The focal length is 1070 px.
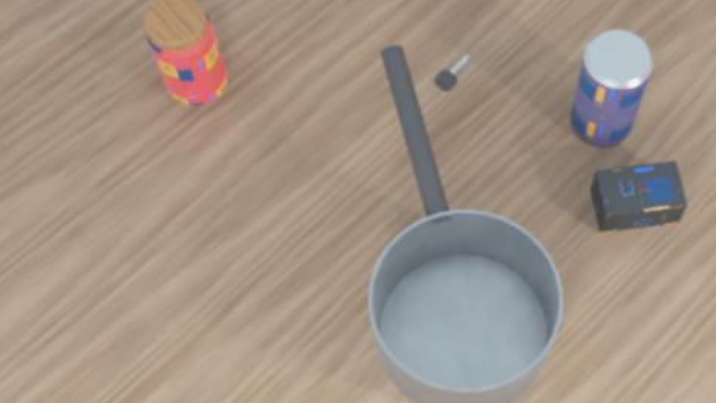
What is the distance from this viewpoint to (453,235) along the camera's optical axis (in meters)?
1.01

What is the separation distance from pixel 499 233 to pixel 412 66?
248 mm

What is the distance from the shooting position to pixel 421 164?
0.98 metres

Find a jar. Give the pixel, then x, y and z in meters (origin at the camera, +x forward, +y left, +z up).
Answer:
(185, 49), at (1.054, 0.161, 0.142)

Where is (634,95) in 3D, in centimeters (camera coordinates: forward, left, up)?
(100.4, -26.1, 10.1)

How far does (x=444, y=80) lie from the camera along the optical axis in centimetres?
113.5

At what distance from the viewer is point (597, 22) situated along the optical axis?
1161 millimetres

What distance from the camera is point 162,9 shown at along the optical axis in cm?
106.0

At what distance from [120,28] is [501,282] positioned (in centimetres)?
49.3

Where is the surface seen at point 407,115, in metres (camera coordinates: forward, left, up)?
(0.994, -0.046, 0.078)

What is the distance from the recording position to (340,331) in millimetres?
1025

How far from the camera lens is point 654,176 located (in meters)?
1.03

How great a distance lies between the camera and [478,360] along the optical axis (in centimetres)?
99.8
